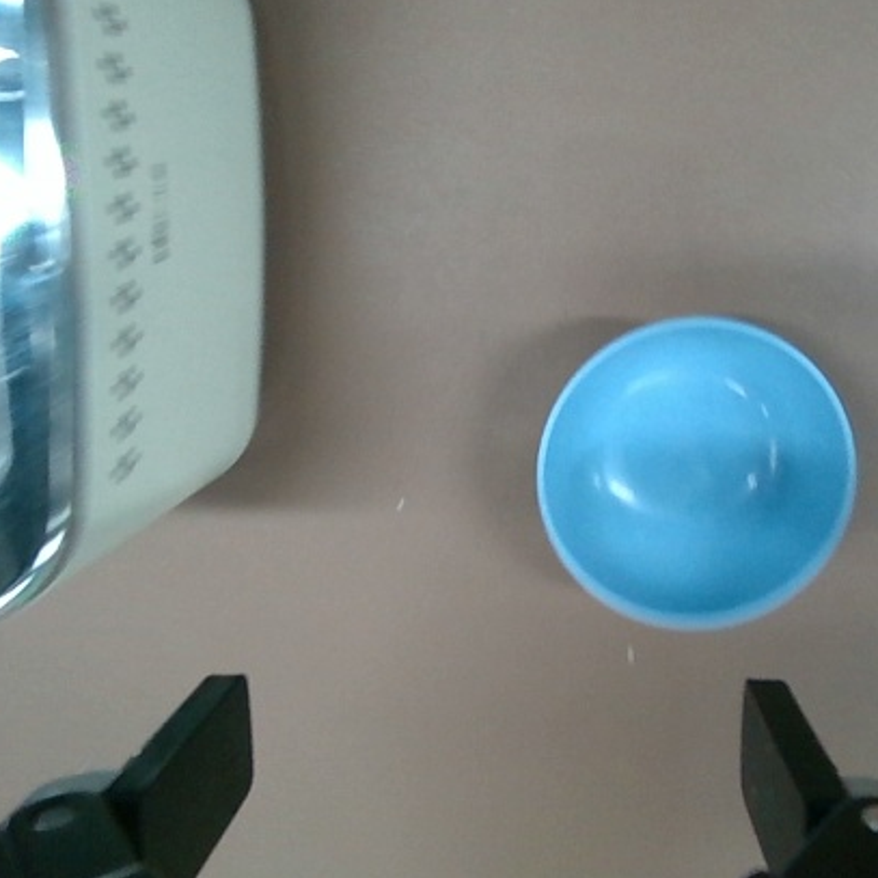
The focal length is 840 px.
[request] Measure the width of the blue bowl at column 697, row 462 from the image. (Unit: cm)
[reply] 13.7 centimetres
